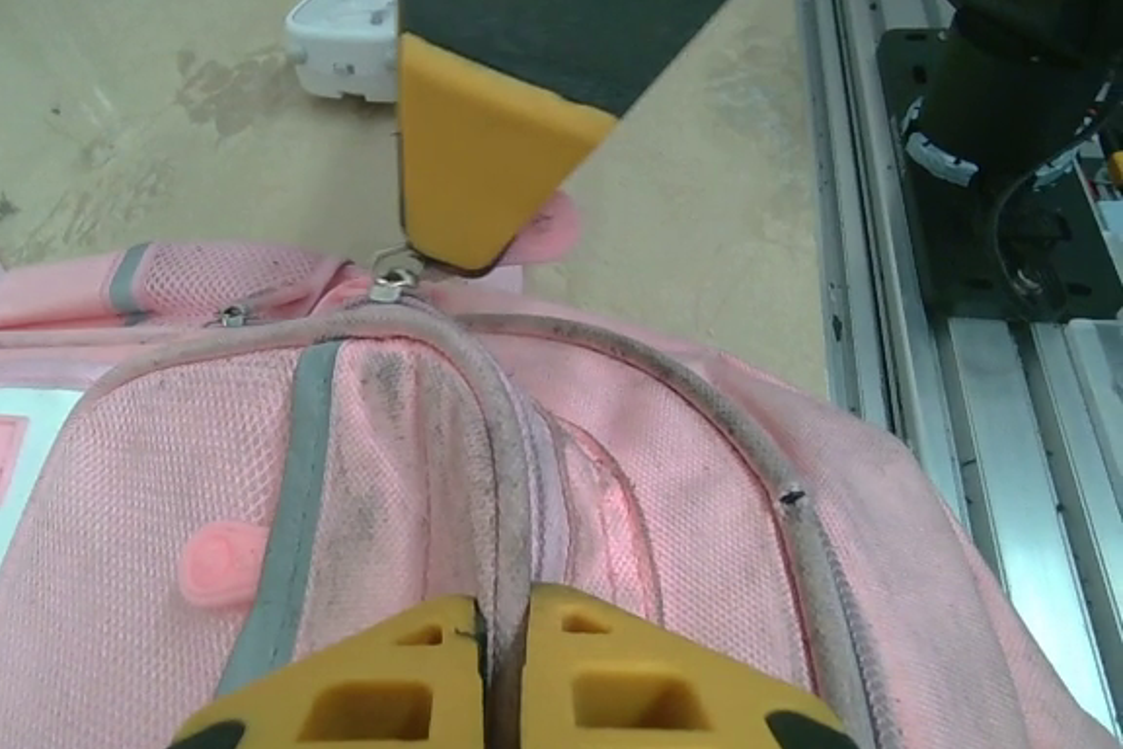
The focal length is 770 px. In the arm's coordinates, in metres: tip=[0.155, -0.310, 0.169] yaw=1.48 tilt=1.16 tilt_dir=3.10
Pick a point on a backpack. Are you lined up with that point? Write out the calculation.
Backpack: at (656, 469)
Going straight down, the gripper lands: below the picture
Error right in the picture ≈ 0.025 m
Error up in the picture ≈ 0.047 m
Picture right, in the arm's axes = (cos(yaw), sin(yaw)) = (cos(1.48), sin(1.48)) = (0.091, 0.996)
Picture up, in the arm's axes = (-sin(yaw), cos(yaw)) = (-0.996, 0.091)
Move = error right × picture right + error up × picture up = 0.025 × (0.091, 0.996) + 0.047 × (-0.996, 0.091) = (-0.045, 0.029) m
Goal = tip + move = (0.155, -0.310) + (-0.045, 0.029) = (0.110, -0.281) m
Length of the move = √((-0.045)² + 0.029²) = 0.054 m
Lined up (within 0.02 m)? 0.054 ≥ 0.02, so no
